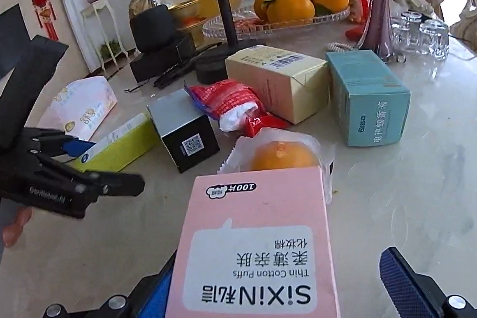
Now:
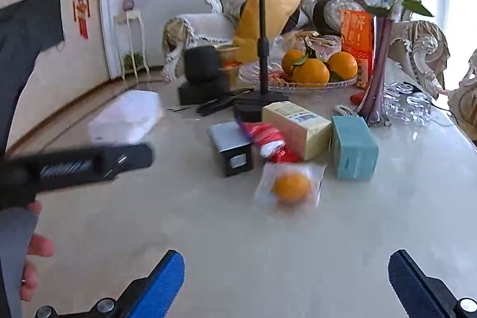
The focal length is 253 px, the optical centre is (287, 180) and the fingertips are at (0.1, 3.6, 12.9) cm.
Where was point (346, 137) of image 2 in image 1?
[355, 82]
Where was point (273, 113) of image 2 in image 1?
[240, 64]
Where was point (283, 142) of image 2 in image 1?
[254, 104]
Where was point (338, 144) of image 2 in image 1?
[344, 94]
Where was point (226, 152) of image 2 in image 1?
[170, 135]
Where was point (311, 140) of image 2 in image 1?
[299, 93]
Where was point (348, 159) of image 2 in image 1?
[364, 117]
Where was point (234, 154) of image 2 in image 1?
[184, 136]
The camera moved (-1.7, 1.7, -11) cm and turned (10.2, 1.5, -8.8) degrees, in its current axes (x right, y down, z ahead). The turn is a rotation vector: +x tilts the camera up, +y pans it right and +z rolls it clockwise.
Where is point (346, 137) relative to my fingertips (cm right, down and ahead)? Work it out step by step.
Match in image 1: (355, 82)
Lens distortion: too large to triangulate
Depth by eye: about 28.8 cm
Right of the camera: about 6.9 cm
Down from the camera: about -5.0 cm
Offset = (right, down, depth) - fingertips = (6.9, -5.0, 28.8) - (0.1, 3.6, 12.9) = (6.8, -8.6, 15.9) cm
Between the fingers? no
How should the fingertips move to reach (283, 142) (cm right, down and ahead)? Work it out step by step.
Match in image 1: (254, 104)
Lens distortion: small
Corrected for the turn = (254, 104) rotated by (-10.2, -1.5, 8.8) degrees = (257, 146)
Parallax in x = 257 - 283 = -26 px
Pixels from centre = 257 - 287 = -30 px
Depth = (focal length * move right - pixels from centre * move ahead) / parallax = (253 * (-1.7) - (-30) * (-11)) / (-26) = (-430.1 - 330) / (-26) = -760.1 / (-26) = 29.2 cm
Right of the camera = (x - centre x) * depth / focal length = (283 - 287) * 29.2 / 253 = -0.5 cm
Down from the camera = (y - centre y) * depth / focal length = (142 - 180) * 29.2 / 253 = -4.4 cm
Offset = (right, down, depth) - fingertips = (-0.5, -4.4, 29.2) - (0.1, 3.6, 12.9) = (-0.6, -8.0, 16.3) cm
Between the fingers? no
